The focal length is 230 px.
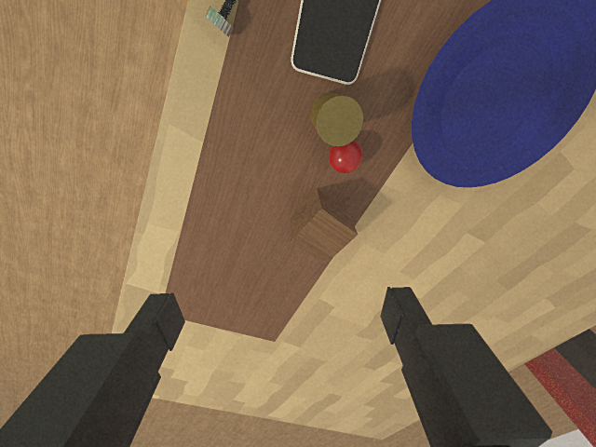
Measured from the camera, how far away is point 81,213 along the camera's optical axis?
3.521 feet

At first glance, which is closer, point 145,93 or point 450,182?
point 450,182

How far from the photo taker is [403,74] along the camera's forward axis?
0.26 meters

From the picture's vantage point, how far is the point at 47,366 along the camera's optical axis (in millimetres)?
1710

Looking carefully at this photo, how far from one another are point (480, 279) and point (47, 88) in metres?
1.40

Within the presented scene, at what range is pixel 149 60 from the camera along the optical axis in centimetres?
78.5

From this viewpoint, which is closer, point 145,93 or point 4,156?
point 145,93

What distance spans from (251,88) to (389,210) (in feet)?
0.80

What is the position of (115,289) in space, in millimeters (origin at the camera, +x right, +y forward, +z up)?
(-1042, 1328, -374)

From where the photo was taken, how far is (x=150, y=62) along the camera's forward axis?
0.79 meters

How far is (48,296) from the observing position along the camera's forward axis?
4.401 feet

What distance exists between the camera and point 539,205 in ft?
1.15

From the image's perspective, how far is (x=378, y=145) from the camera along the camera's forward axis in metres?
0.29

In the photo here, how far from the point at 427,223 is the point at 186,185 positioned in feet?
1.18

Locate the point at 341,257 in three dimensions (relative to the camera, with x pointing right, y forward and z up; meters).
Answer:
(0.072, 0.390, -0.057)

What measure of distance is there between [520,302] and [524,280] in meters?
0.06

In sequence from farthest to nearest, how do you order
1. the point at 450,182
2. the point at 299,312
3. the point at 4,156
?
the point at 4,156
the point at 299,312
the point at 450,182
